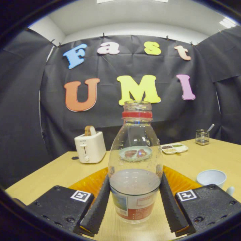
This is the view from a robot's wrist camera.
[request] Can you tell how far the white toaster at pixel 90,147 is from the camera?
[reply] about 50.4 cm
[request] What's the z-distance of the cup at pixel 211,177 from the camera?
[reply] about 14.5 cm
[request] Which has the larger distance to the camera, the round plate at pixel 135,153 or the small divided tray at pixel 174,147?
[reply] the small divided tray
[request] Camera distance of the spot at pixel 79,165?
[reply] about 47.6 cm
[request] Which is nearer to the camera, would you say: the orange mat at pixel 89,182 or the spot at pixel 162,118?
[reply] the orange mat at pixel 89,182
[request] the depth at the spot at pixel 142,70?
[reply] about 86.3 cm
[request] What depth would a depth sensor at the camera report for the spot at pixel 96,133?
[reply] about 64.8 cm
